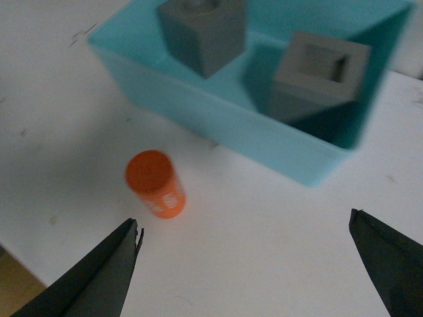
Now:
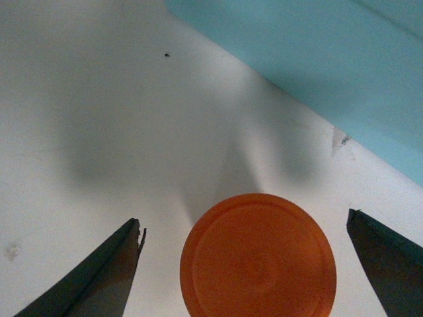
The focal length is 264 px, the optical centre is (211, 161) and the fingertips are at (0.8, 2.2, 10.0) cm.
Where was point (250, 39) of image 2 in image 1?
[164, 101]
